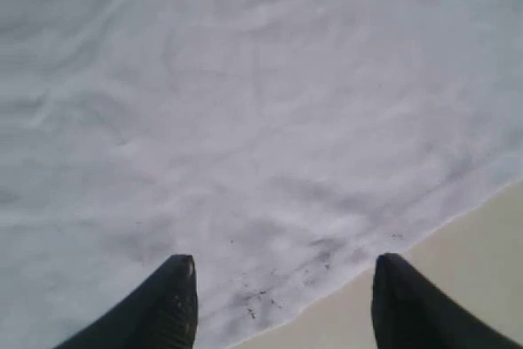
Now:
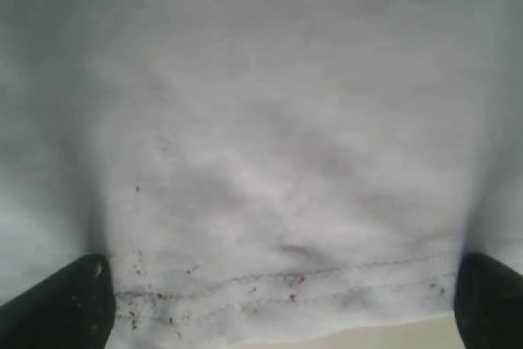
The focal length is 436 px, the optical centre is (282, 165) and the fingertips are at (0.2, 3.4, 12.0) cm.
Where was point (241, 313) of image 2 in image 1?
[305, 286]
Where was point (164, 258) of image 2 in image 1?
[257, 271]
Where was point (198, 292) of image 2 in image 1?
[280, 282]
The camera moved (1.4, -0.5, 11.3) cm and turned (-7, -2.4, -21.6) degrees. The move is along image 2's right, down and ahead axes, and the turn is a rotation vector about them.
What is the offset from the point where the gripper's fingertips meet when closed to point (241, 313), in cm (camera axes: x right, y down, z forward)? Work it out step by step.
Match in image 1: (305, 286)
Lens distortion: small
Corrected for the turn = (305, 286) rotated by (7, 2.4, 21.6) degrees = (287, 235)
Shift in y = 235 - 313 = -78 px
Pixels from centre = 235 - 165 = 70 px
Depth = (focal length × move down - pixels from centre × move ahead) / shift = (436 × (-0.5) - 70 × 11.3) / (-78) = (-218 - 791) / (-78) = -1009 / (-78) = 12.9 cm
Right of the camera = (x - centre x) × depth / focal length = (241 - 282) × 12.9 / 436 = -1.2 cm
Down from the camera = (y - centre y) × depth / focal length = (313 - 165) × 12.9 / 436 = 4.4 cm
From the fingertips = (right, down, depth) - fingertips = (-1.2, 4.4, 12.9) - (0.2, 3.4, 12.0) = (-1.4, 1.0, 0.9) cm
If I closed now, would that point be between the fingertips? maybe
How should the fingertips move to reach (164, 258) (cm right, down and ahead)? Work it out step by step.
Match in image 1: (257, 271)
Lens distortion: small
Corrected for the turn = (257, 271) rotated by (7, 2.4, 21.6) degrees = (249, 204)
Shift in x = 249 - 164 = 85 px
Pixels from centre = 249 - 282 = -33 px
Depth = (focal length × move right - pixels from centre × move ahead) / shift = (436 × 1.4 - (-33) × 11.3) / 85 = (610.4 - (-372.9)) / 85 = 983.3 / 85 = 11.6 cm
Right of the camera = (x - centre x) × depth / focal length = (164 - 282) × 11.6 / 436 = -3.1 cm
Down from the camera = (y - centre y) × depth / focal length = (258 - 165) × 11.6 / 436 = 2.5 cm
From the fingertips = (right, down, depth) - fingertips = (-3.1, 2.5, 11.6) - (0.2, 3.4, 12.0) = (-3.3, -0.9, -0.4) cm
If I closed now, would that point be between the fingertips? maybe
